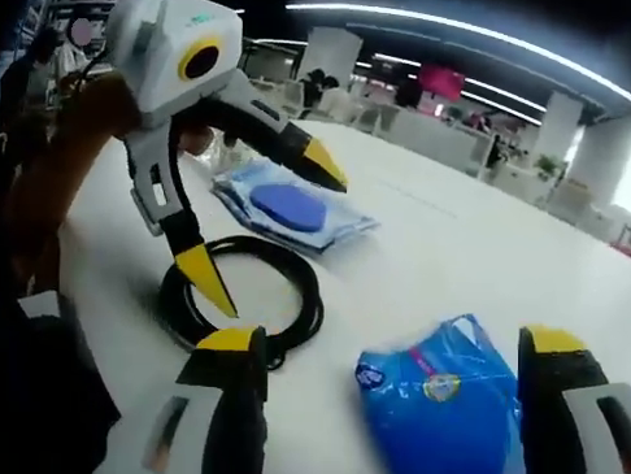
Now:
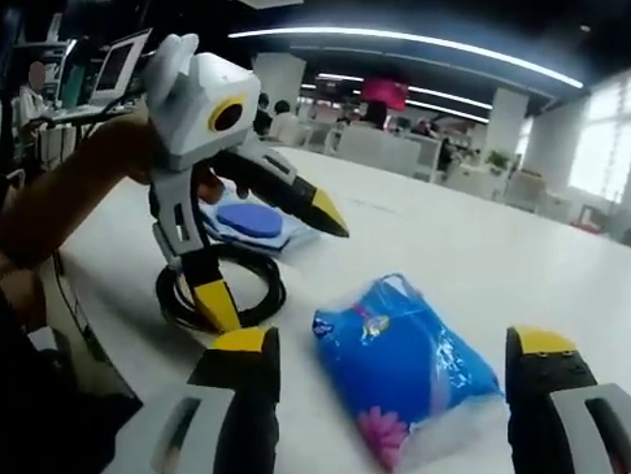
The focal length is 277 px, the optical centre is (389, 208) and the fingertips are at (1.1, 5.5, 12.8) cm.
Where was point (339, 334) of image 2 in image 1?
[391, 387]
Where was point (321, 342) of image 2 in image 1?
[368, 395]
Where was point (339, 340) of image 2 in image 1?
[391, 397]
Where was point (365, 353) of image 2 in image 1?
[423, 417]
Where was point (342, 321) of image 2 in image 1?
[393, 367]
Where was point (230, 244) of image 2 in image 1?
[261, 236]
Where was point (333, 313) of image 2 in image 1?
[382, 355]
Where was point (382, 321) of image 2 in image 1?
[449, 382]
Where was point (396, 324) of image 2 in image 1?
[467, 388]
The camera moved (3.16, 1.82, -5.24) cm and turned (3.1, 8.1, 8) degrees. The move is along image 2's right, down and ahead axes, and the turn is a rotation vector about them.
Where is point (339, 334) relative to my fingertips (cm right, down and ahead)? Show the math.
Match in image 1: (391, 387)
Lens distortion: too large to triangulate
Depth ≈ 17.3 cm
Right of the camera ≈ -3.4 cm
Down from the camera ≈ 8.6 cm
From the fingertips = (right, down, depth) - fingertips = (-3.4, 8.6, 17.3) - (1.1, 5.5, 12.8) = (-4.5, 3.1, 4.5) cm
Between the fingers? no
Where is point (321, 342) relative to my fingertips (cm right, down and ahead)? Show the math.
Match in image 1: (368, 395)
Lens distortion: too large to triangulate
Depth ≈ 17.3 cm
Right of the camera ≈ -4.8 cm
Down from the camera ≈ 9.3 cm
From the fingertips = (right, down, depth) - fingertips = (-4.8, 9.3, 17.3) - (1.1, 5.5, 12.8) = (-5.9, 3.8, 4.5) cm
Between the fingers? no
